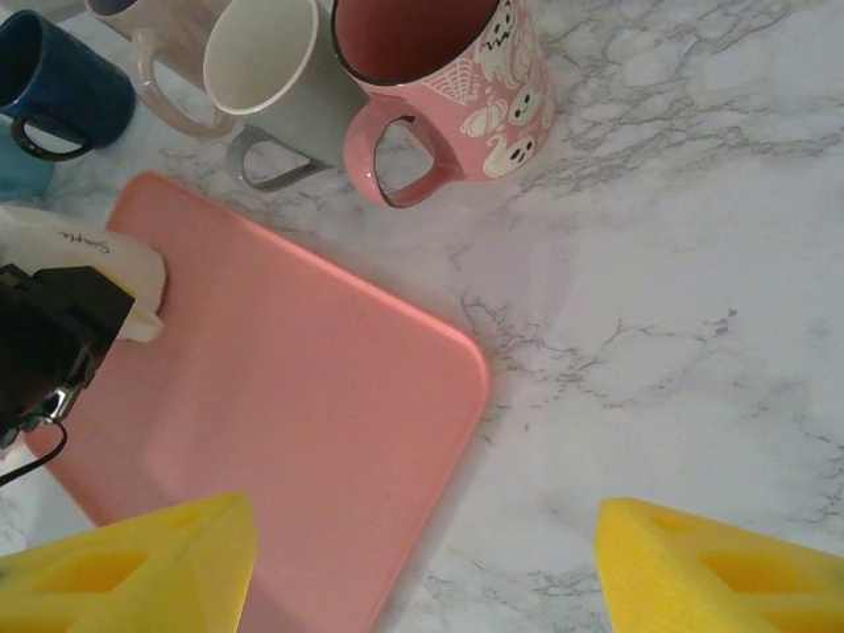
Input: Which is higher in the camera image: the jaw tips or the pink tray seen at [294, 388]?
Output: In the camera image, the pink tray seen at [294, 388] appears higher than the jaw tips.
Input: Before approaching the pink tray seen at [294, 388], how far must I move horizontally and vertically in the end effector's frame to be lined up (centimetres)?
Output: Move the gripper 9.1 cm left and 12.0 cm down.
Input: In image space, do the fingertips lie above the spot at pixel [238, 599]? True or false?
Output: True.
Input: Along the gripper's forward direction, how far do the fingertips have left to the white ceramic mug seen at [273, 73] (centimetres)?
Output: About 28.7 cm.
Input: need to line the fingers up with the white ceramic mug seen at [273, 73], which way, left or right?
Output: Pretty sure it's left.
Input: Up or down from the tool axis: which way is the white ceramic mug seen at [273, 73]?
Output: Move up.
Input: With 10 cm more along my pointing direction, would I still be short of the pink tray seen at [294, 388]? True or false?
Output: True.
